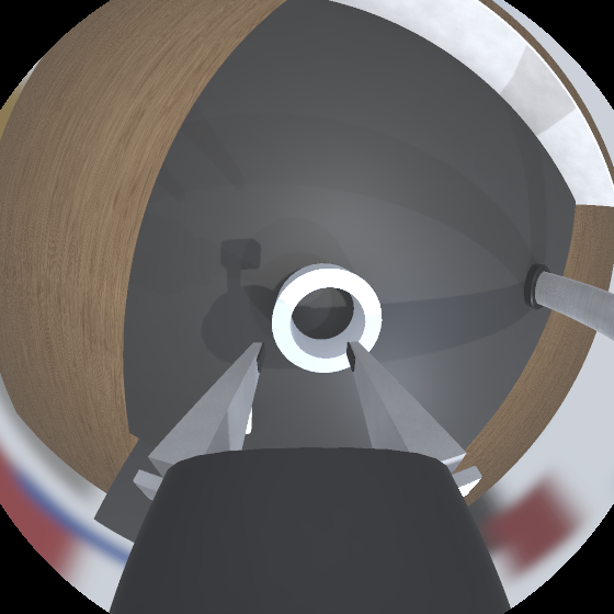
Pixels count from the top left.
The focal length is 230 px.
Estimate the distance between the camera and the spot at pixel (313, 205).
Roughly 0.234 m.

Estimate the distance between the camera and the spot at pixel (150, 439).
Roughly 0.330 m.

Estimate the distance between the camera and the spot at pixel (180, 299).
Roughly 0.256 m.

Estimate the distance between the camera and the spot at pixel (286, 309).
Roughly 0.217 m.

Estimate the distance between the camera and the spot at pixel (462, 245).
Roughly 0.253 m.

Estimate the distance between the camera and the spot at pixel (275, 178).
Roughly 0.223 m.

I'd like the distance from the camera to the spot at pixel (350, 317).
Roughly 0.274 m.

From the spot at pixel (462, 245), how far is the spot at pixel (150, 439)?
Roughly 0.644 m.

